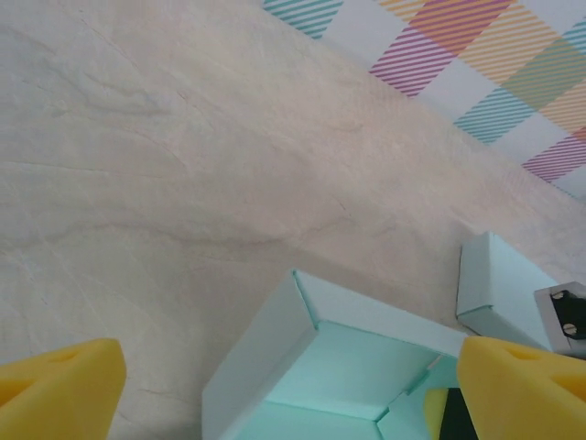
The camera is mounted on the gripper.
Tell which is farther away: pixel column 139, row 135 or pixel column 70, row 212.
pixel column 139, row 135
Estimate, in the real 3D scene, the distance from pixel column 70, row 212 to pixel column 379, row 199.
roughly 29.9 centimetres
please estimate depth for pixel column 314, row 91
roughly 43.6 centimetres
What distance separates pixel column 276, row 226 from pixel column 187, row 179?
roughly 8.7 centimetres
